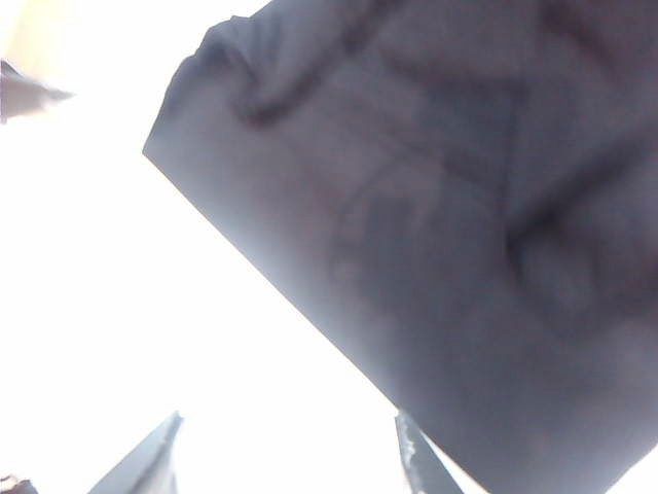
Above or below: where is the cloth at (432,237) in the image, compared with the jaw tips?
Above.
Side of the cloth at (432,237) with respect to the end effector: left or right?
Right.
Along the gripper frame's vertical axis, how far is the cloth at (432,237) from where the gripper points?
Down: 68 mm.
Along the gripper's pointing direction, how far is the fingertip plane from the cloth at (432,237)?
193 mm.
